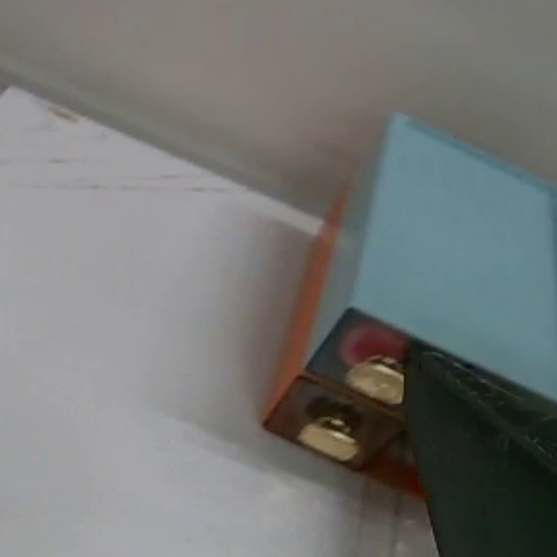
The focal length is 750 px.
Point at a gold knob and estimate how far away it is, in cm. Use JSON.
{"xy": [326, 435], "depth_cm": 49.7}
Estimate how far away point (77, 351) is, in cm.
53.3
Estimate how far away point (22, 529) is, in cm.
44.0
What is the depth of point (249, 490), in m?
0.506
